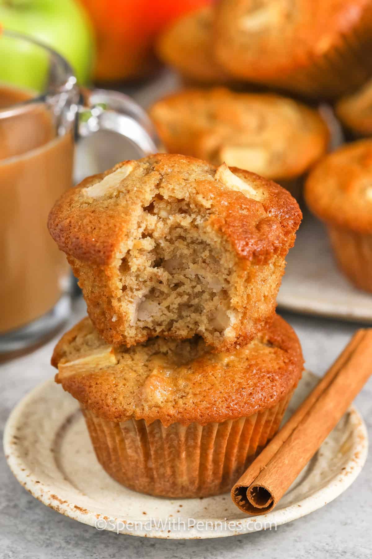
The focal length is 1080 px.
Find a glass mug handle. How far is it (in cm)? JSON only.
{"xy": [117, 119], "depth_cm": 41.4}
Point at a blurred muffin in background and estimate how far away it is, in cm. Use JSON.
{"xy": [243, 131], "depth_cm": 45.1}
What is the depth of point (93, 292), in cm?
29.4
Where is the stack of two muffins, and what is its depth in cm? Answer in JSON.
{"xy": [179, 319], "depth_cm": 29.9}
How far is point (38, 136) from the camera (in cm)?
37.5
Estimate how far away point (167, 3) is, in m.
0.557
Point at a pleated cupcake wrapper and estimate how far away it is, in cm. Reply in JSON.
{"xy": [181, 451], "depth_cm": 30.4}
